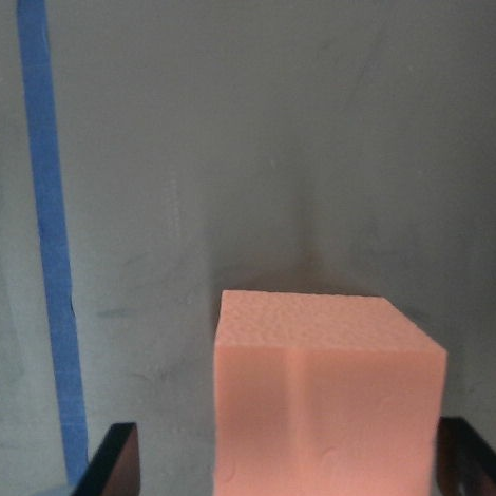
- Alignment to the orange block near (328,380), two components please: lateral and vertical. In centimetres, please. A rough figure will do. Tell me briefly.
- 1 cm right and 3 cm up.
